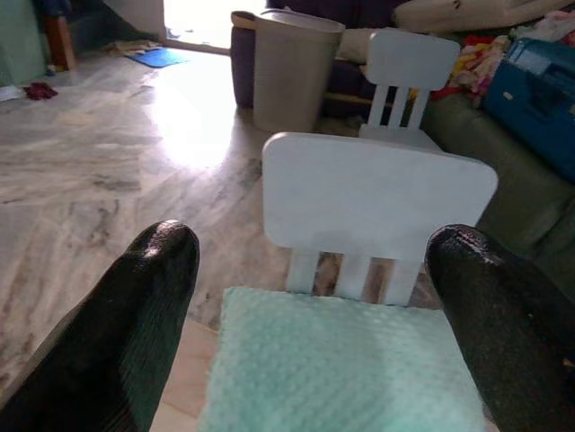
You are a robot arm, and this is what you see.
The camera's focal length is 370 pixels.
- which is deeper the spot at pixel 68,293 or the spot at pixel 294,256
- the spot at pixel 68,293
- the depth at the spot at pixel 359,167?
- around 561 millimetres
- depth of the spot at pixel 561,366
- around 60 millimetres
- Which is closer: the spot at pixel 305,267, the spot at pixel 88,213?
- the spot at pixel 305,267
